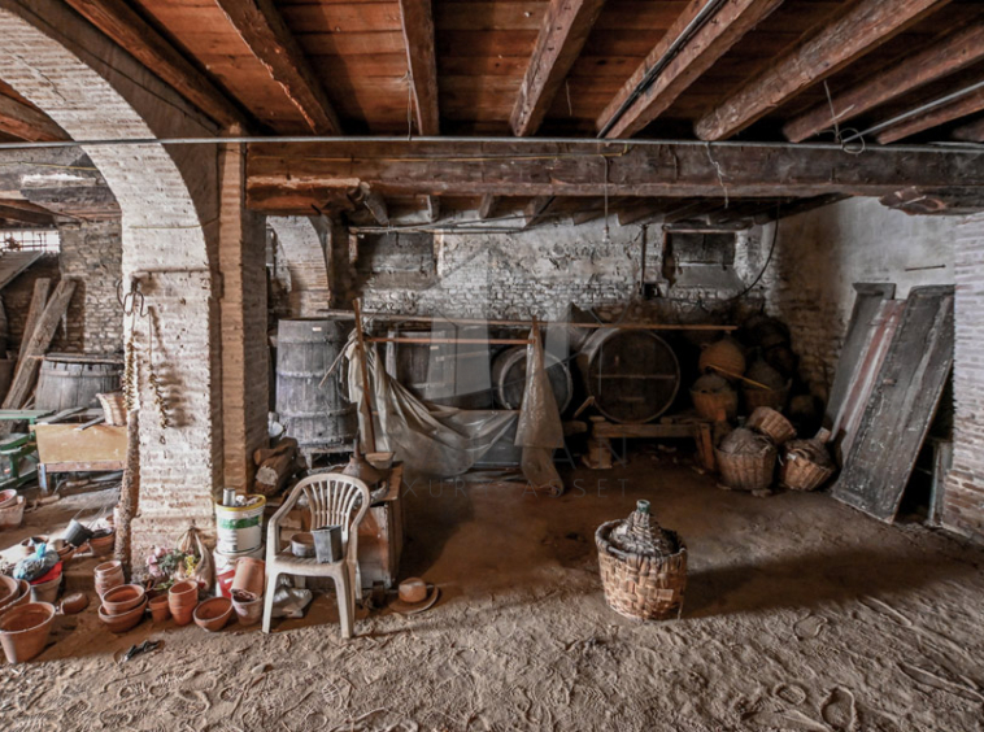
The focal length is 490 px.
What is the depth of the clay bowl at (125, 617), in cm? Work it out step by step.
Opposite edges: (98, 615), (146, 609)
True span ≈ 26.4 cm
Apparent span = √((146 - 98)² + (615 - 609)²) = 48 px
Distance from the camera = focal length · true span / apparent span = 490 · 26.4 / 48 = 269.5 cm
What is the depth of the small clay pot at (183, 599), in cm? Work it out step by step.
Opposite edges: (183, 580), (182, 619)
True span ≈ 21.5 cm
Apparent span = √((183 - 182)² + (619 - 580)²) = 39 px
Distance from the camera = focal length · true span / apparent span = 490 · 21.5 / 39 = 270.1 cm
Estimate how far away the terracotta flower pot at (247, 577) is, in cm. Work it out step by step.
Opposite edges: (251, 557), (252, 595)
True span ≈ 22.1 cm
Apparent span = √((252 - 251)² + (595 - 557)²) = 38 px
Distance from the camera = focal length · true span / apparent span = 490 · 22.1 / 38 = 285.0 cm
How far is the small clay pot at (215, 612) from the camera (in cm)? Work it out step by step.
Opposite edges: (193, 614), (232, 614)
True span ≈ 21.8 cm
Apparent span = 232 - 193 = 39 px
Distance from the camera = focal length · true span / apparent span = 490 · 21.8 / 39 = 273.9 cm
